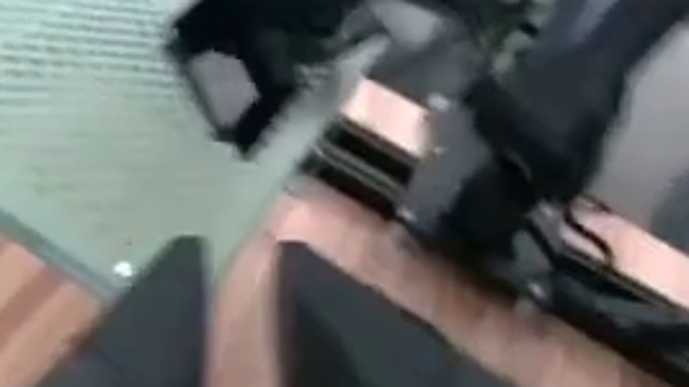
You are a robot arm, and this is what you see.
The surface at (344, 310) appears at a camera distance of 3.4 inches.
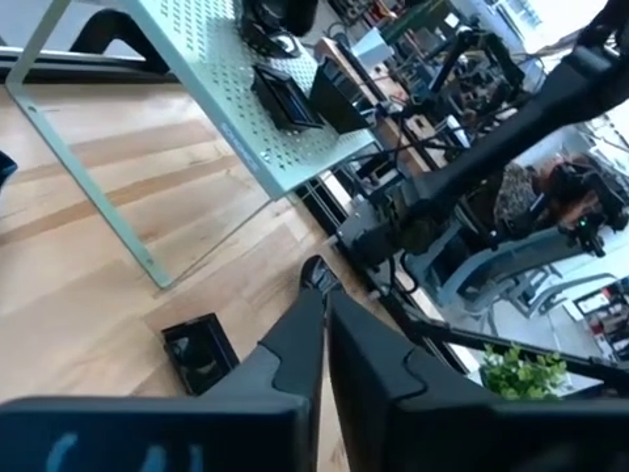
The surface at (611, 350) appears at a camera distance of 156.8 inches.
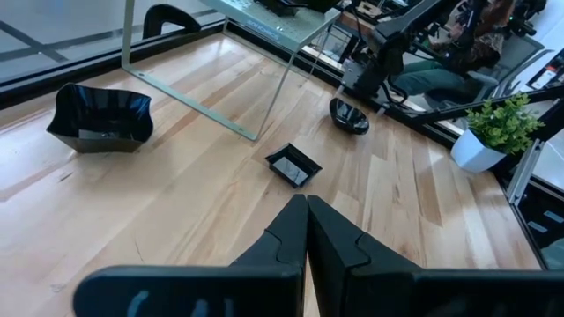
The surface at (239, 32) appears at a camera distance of 26.8 inches.
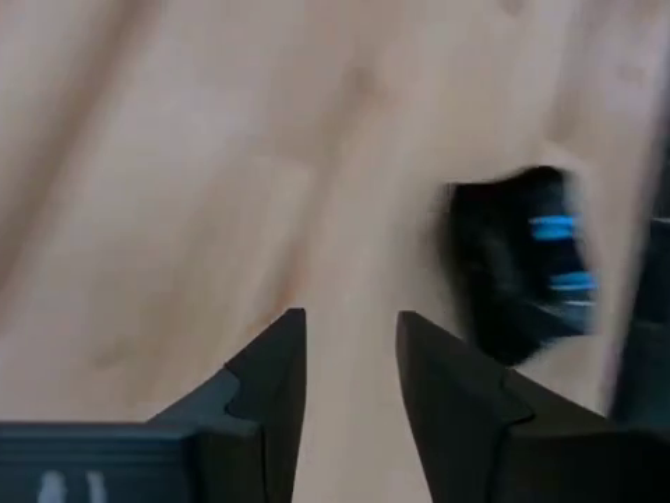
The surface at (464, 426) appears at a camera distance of 2.8 inches.
